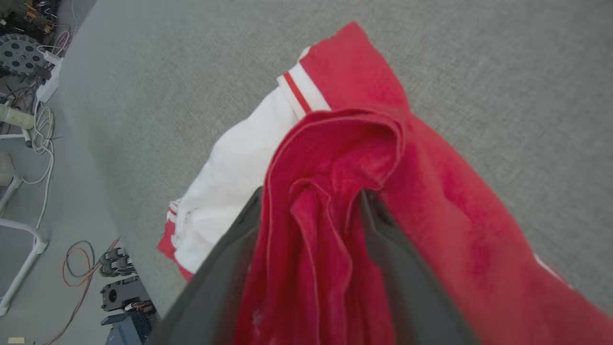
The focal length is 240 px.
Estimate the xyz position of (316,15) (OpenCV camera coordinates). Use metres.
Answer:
(0.007, -0.112, 0.165)

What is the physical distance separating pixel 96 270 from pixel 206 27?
3.135ft

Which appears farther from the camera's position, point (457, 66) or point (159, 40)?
point (159, 40)

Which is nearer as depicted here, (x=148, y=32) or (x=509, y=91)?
(x=509, y=91)

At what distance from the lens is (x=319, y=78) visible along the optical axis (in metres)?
0.127

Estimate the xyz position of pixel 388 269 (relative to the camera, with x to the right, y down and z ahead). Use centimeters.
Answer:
(2.6, 3.0, 7.3)

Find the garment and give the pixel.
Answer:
(431,191)

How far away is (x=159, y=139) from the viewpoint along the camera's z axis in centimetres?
21.0

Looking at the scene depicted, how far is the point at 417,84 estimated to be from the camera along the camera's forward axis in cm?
13.0

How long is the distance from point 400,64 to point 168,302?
0.238 m

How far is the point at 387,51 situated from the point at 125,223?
0.268 metres

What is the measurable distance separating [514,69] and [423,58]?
0.044 meters

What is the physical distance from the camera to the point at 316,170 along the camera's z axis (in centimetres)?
10.8

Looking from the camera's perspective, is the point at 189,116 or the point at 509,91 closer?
the point at 509,91

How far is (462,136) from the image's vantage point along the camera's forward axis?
0.116 metres

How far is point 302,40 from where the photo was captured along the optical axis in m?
0.165

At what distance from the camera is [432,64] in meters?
0.129

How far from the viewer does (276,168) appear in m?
0.097
